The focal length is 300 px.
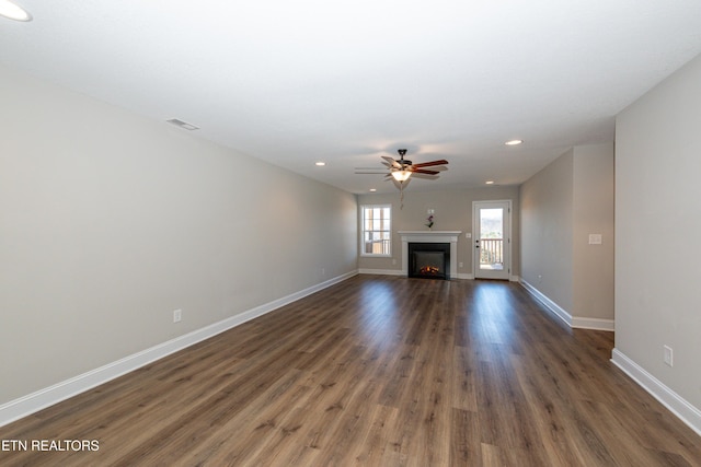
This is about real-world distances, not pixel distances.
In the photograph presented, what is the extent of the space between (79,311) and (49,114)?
156 centimetres

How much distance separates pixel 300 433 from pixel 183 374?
1.46 metres

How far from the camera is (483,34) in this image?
170 cm

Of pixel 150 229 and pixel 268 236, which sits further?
pixel 268 236

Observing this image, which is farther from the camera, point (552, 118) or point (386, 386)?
point (552, 118)

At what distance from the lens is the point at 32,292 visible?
2.15 meters

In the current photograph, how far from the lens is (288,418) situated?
6.84 feet

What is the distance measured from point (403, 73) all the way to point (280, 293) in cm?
405

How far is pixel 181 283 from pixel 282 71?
8.34 feet

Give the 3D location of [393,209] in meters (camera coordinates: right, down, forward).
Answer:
(1.26, -0.70, 8.64)

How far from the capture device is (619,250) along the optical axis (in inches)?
112

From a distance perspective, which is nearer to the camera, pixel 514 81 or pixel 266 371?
pixel 514 81

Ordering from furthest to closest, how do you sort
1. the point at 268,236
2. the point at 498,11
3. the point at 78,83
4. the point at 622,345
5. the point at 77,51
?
the point at 268,236 → the point at 622,345 → the point at 78,83 → the point at 77,51 → the point at 498,11

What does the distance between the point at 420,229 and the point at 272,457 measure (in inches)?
286

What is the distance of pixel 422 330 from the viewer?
12.8ft

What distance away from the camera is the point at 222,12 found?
1.55 metres

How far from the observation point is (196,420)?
206 cm

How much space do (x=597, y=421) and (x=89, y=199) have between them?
4.21 meters

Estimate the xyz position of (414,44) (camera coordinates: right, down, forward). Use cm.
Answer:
(39, -115, 179)

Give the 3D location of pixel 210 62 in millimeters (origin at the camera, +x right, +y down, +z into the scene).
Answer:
(-948, -1160, 2010)

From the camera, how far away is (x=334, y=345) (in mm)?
3432

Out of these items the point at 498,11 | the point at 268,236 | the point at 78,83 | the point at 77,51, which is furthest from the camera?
the point at 268,236

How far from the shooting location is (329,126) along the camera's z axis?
3189 millimetres
